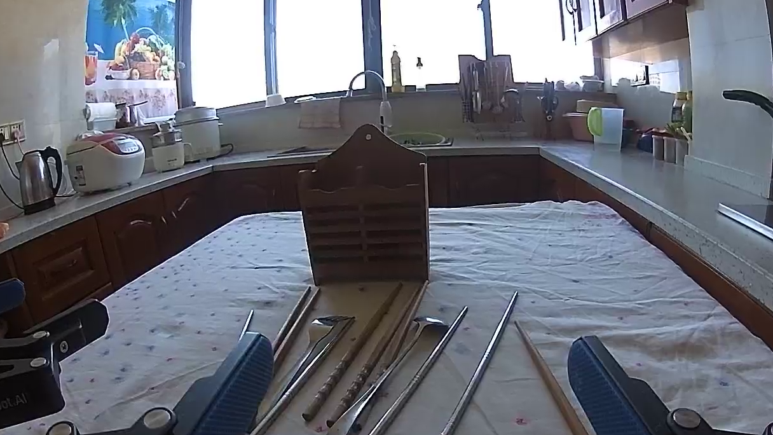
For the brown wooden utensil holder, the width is 14.8 cm.
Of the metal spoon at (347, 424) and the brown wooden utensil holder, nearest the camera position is the metal spoon.
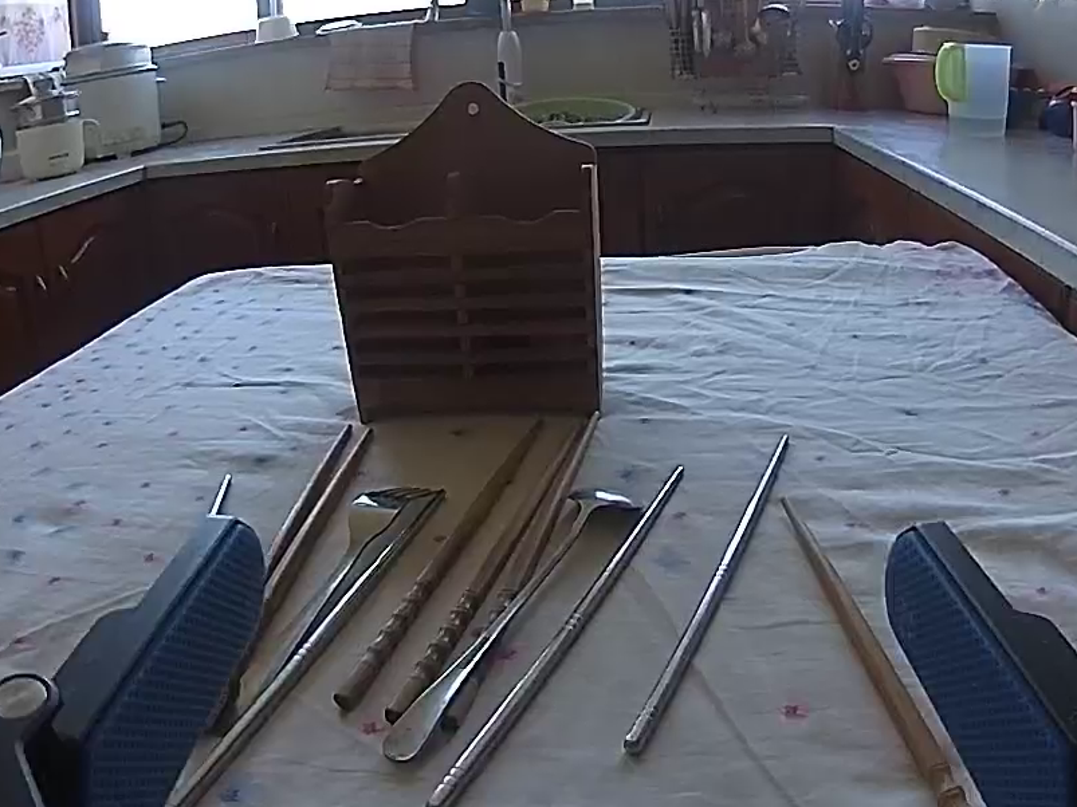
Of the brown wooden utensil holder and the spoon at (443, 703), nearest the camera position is the spoon.
